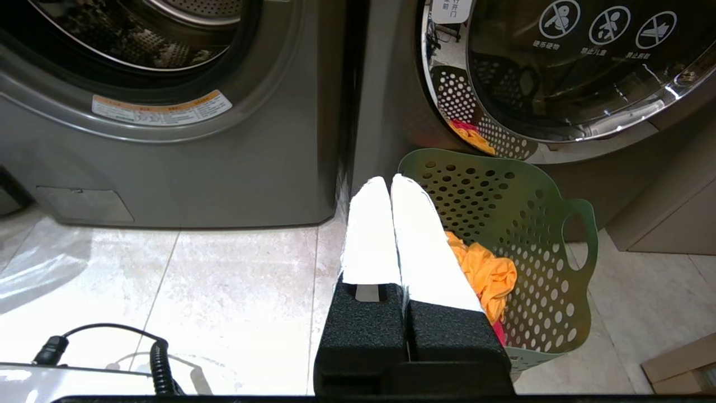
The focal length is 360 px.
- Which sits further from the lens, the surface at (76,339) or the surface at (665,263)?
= surface at (665,263)
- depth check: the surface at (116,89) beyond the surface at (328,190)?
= no
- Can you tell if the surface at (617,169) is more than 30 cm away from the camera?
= yes
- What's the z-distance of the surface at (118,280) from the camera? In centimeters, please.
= 78.1
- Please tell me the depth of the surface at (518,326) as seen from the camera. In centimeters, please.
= 65.8
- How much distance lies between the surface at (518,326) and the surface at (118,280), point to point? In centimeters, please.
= 82.7
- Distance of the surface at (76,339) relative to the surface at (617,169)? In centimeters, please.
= 112.4
